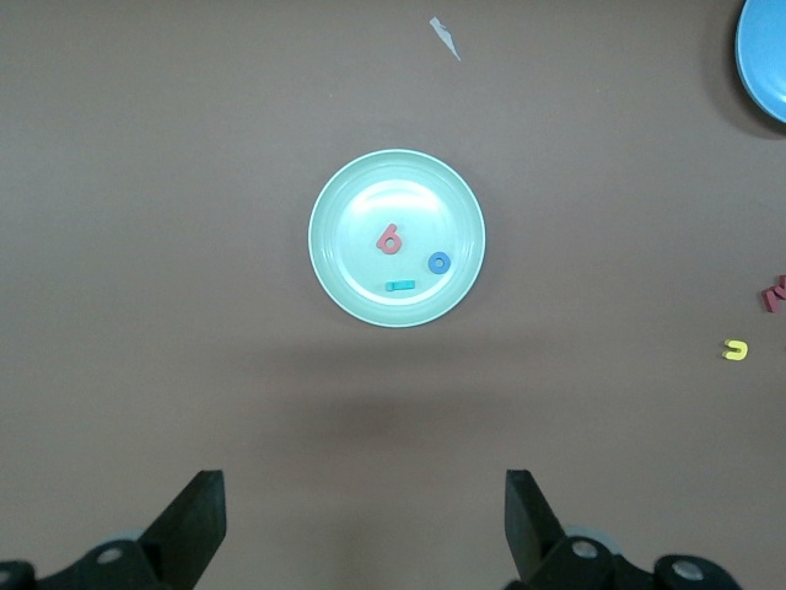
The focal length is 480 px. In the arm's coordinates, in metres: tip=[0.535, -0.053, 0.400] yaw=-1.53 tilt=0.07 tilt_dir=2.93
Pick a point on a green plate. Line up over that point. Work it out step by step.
Green plate: at (356, 209)
Where the gripper would land: (394, 299)
Offset right in the picture ≈ -0.040 m
Offset up in the picture ≈ 0.105 m
Picture right, in the arm's axes = (cos(yaw), sin(yaw)) = (cos(-1.53), sin(-1.53)) = (0.041, -0.999)
Picture up, in the arm's axes = (-sin(yaw), cos(yaw)) = (0.999, 0.041)
Move = offset right × picture right + offset up × picture up = -0.040 × (0.041, -0.999) + 0.105 × (0.999, 0.041) = (0.103, 0.044) m
New position = tip + move = (0.535, -0.053) + (0.103, 0.044) = (0.638, -0.009) m
Length of the move = √(0.103² + 0.044²) = 0.112 m
Already lined up (within 0.02 m)? 0.112 ≥ 0.02, so no
